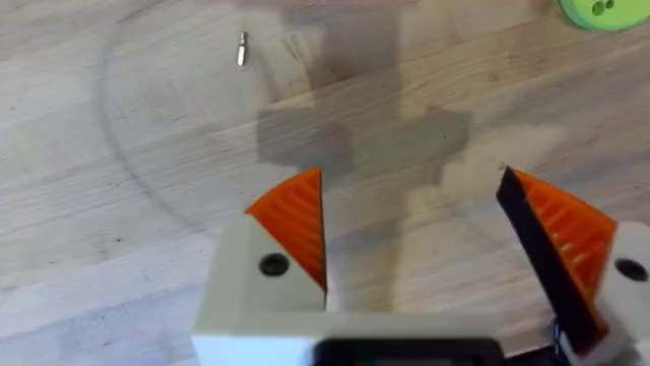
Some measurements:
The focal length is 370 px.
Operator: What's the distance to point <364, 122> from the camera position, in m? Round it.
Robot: 0.33m
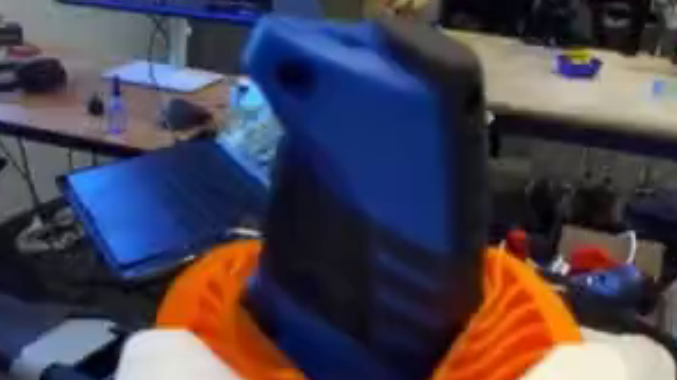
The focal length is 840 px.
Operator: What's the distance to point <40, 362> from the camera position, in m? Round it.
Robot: 0.39m
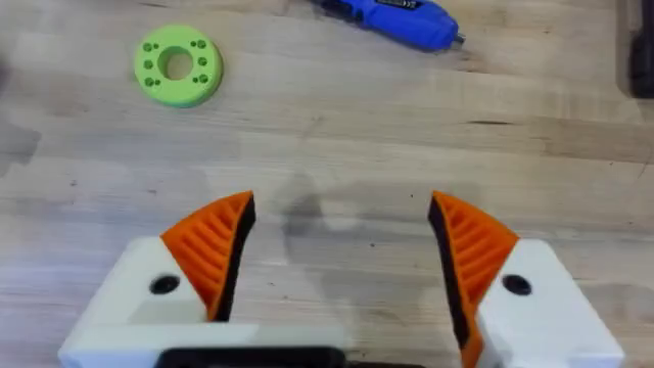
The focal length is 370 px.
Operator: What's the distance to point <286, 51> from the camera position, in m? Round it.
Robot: 0.43m
